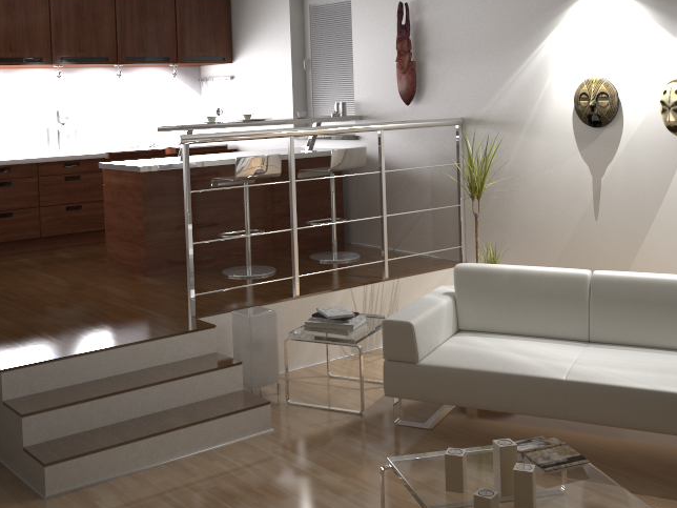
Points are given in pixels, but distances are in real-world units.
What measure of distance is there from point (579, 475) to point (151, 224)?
3.79 metres

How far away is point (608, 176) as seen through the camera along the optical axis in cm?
577

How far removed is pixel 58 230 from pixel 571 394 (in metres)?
4.99

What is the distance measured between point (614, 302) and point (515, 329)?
53 cm

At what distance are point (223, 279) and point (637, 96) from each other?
9.66 feet

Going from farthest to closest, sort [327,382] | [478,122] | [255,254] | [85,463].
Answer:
[255,254]
[478,122]
[327,382]
[85,463]

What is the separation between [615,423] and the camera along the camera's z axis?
4275 mm

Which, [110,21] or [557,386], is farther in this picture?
[110,21]

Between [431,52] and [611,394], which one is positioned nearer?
[611,394]

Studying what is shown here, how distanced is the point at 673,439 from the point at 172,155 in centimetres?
524

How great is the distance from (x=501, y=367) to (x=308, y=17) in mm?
4484

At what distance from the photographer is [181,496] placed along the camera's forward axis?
4.09 m

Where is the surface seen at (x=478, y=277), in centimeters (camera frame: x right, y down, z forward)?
(76, 12, 512)

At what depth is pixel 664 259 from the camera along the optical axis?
557cm

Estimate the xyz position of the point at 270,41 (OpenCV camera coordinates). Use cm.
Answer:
(-62, -194, 825)

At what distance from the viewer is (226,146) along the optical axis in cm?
890

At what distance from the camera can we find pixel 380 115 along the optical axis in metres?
7.27

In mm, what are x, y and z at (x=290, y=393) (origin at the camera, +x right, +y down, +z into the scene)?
(-279, 788, 5413)

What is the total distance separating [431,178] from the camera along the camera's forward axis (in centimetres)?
693

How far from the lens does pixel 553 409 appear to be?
4.38m

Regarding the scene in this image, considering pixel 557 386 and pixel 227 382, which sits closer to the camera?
pixel 557 386

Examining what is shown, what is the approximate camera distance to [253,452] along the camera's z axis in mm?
4566

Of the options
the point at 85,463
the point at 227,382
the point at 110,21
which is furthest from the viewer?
the point at 110,21
